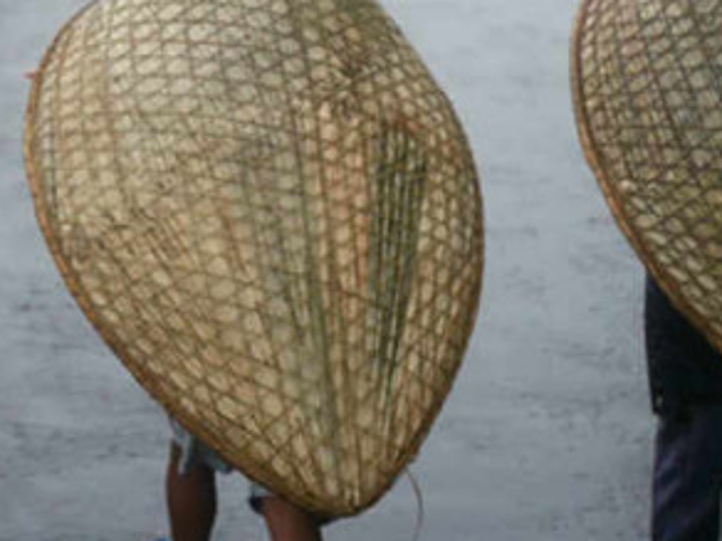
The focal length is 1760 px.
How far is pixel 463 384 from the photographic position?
543cm

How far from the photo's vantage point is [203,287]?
3018 millimetres

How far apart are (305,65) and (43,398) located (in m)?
2.15

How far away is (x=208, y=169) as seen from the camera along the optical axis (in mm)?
3080

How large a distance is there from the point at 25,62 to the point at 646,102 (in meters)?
5.88

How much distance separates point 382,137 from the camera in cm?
319

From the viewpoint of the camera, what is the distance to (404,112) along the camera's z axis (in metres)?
3.26

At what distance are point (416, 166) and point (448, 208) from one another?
99 millimetres

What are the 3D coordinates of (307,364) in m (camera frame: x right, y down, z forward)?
(-0.09, 0.16, 2.98)

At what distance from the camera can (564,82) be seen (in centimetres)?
864

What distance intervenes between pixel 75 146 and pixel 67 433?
181cm

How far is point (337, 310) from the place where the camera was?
3.02 metres

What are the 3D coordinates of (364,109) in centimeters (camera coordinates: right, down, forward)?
(1, -29, 320)

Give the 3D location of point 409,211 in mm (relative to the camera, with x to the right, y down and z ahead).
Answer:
(85, -106, 3157)

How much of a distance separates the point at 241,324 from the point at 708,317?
836 mm

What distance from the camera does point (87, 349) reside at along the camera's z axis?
17.9 ft

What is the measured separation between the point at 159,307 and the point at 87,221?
21 centimetres

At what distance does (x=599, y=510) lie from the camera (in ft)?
15.2
